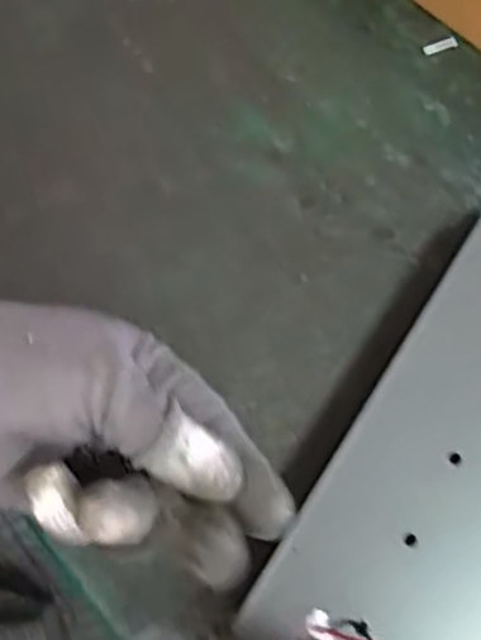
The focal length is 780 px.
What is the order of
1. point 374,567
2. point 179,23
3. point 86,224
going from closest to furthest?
point 374,567 → point 86,224 → point 179,23

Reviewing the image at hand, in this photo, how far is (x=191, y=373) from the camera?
0.990 feet

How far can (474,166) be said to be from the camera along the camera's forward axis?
1.290 ft

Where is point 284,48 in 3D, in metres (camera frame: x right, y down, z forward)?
(0.024, -0.146, 0.406)

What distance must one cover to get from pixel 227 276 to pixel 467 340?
0.347ft

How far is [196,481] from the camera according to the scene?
26.9 centimetres

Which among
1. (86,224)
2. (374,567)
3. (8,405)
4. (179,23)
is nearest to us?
(8,405)

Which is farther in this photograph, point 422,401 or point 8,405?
point 422,401

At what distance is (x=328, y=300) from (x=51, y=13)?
0.214 meters

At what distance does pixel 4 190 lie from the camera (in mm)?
364

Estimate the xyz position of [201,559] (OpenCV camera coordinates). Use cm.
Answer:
(-1.4, 7.5, 26.8)

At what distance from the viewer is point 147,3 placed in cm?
40.8

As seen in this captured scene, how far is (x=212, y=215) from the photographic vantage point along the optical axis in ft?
1.227

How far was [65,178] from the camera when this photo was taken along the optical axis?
0.370 meters

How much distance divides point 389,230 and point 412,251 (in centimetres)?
1.4

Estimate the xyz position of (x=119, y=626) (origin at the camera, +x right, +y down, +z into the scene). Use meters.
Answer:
(-0.049, 0.117, 0.325)

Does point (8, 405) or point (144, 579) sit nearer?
point (8, 405)

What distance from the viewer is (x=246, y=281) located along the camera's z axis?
36.3cm

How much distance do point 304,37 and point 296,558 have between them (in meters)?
0.257

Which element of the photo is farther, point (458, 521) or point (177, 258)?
point (177, 258)

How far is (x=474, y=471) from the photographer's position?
338mm

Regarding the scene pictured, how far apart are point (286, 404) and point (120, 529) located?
0.108 metres

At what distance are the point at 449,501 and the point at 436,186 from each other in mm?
145
